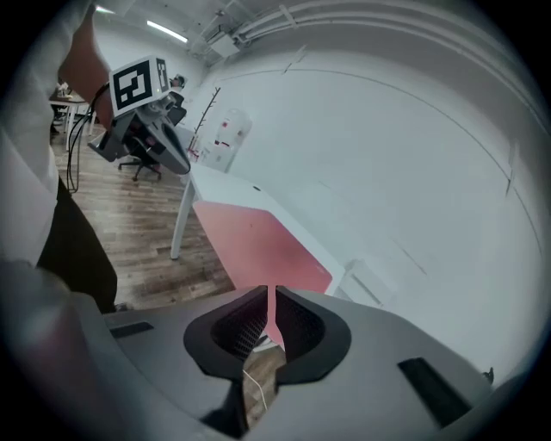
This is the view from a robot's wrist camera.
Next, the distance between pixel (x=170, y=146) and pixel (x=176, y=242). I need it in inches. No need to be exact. 36 in
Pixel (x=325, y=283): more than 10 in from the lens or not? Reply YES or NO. YES
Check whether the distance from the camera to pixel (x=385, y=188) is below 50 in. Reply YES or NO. YES
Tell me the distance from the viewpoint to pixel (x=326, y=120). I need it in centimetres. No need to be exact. 85 cm
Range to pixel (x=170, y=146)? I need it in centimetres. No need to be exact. 15 cm
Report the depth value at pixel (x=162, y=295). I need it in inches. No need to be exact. 24 in
